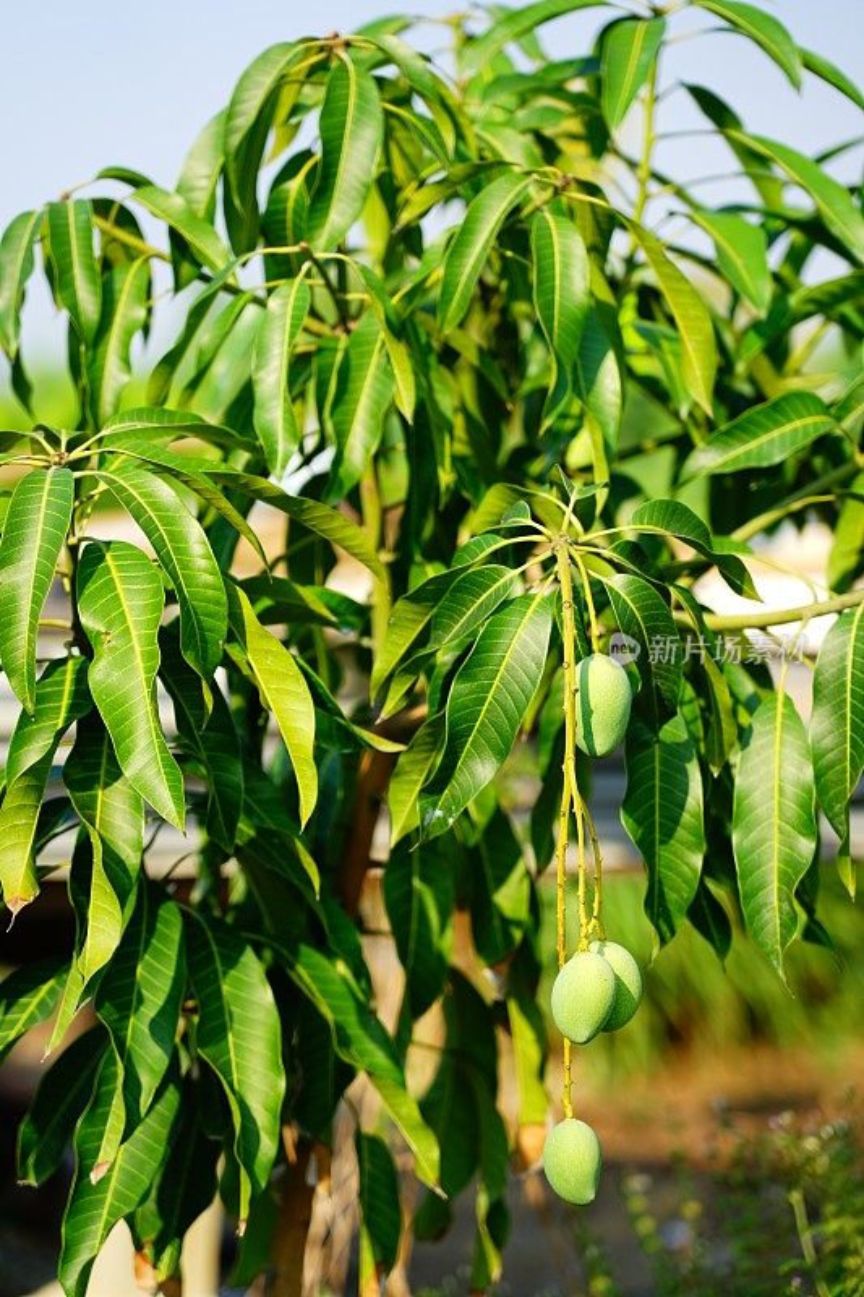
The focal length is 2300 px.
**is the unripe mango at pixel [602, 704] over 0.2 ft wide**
Nope

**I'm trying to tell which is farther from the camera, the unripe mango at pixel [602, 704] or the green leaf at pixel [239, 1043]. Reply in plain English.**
Out of the unripe mango at pixel [602, 704] and the green leaf at pixel [239, 1043], the one further from the camera is the green leaf.

